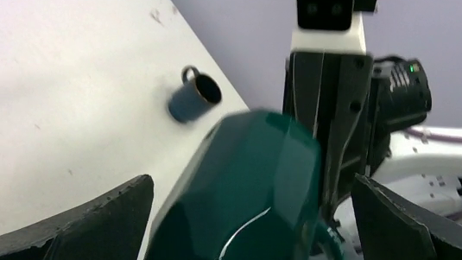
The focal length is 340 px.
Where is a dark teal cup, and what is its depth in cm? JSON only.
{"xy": [237, 227], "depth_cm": 11.3}
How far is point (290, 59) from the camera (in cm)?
24.9
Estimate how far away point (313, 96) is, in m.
0.24
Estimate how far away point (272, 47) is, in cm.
79.1
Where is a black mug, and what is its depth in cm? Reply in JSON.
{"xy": [199, 93], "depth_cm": 54.0}
